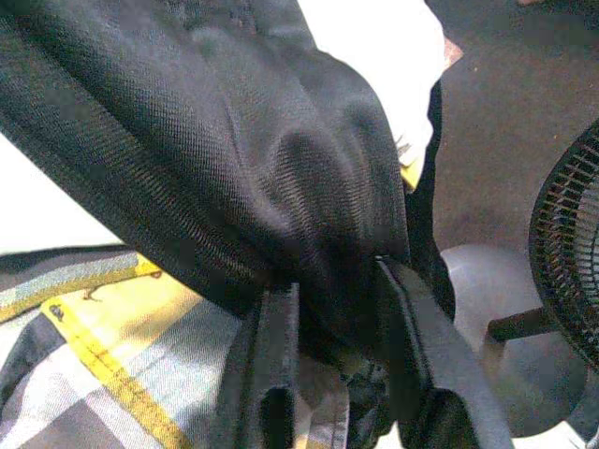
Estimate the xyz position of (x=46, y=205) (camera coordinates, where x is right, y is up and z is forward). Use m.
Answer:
(-0.065, 0.004, 0.094)

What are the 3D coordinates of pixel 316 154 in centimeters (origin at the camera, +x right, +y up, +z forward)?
(0.4, 1.7, 9.6)

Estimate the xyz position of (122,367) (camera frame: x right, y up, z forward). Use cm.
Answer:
(-4.9, -4.0, 10.0)

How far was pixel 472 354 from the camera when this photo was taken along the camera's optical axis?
7.2cm

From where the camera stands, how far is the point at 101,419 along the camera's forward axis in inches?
3.88

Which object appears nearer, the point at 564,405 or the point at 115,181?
the point at 115,181

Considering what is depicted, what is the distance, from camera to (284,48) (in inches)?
4.88

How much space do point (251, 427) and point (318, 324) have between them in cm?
4.9

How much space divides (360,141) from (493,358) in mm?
615

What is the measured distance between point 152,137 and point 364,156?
57 millimetres

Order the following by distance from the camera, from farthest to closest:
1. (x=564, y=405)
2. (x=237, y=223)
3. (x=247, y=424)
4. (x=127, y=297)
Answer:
(x=564, y=405) → (x=127, y=297) → (x=237, y=223) → (x=247, y=424)

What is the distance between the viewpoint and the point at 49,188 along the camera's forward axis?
0.09 m

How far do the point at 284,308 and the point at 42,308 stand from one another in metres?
0.07

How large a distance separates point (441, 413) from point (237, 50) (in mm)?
98

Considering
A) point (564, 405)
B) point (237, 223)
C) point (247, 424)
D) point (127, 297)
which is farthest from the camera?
point (564, 405)

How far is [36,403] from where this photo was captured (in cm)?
9.7

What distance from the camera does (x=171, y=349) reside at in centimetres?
10.4

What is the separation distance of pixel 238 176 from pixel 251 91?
0.100 feet

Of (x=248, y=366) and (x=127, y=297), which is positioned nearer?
(x=248, y=366)

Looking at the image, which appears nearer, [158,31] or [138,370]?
[158,31]

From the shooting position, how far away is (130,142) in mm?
84

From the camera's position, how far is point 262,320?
8.2cm

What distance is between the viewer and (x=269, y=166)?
0.09 metres
